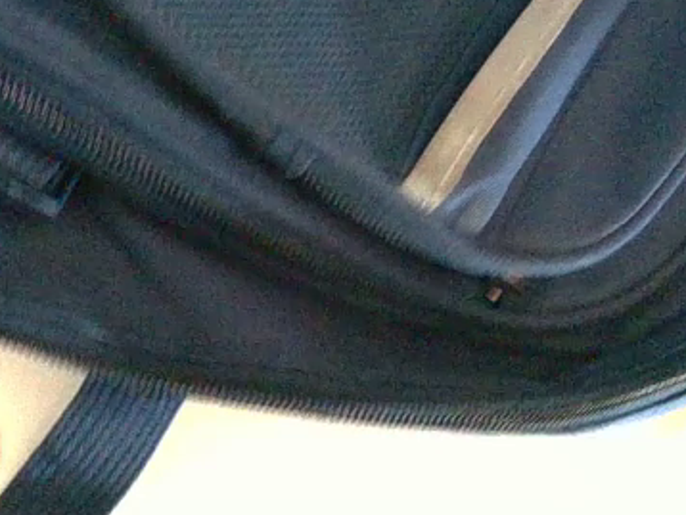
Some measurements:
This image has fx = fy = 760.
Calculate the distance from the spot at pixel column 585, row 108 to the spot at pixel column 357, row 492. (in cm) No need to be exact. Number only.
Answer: 12
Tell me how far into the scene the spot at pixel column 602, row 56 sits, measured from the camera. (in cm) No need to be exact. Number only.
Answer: 19
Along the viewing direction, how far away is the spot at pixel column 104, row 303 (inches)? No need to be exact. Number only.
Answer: 6
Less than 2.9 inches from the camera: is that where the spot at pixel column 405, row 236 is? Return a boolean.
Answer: false
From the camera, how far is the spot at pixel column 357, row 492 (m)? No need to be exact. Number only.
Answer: 0.21
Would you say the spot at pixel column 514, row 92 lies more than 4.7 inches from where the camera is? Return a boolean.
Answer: true
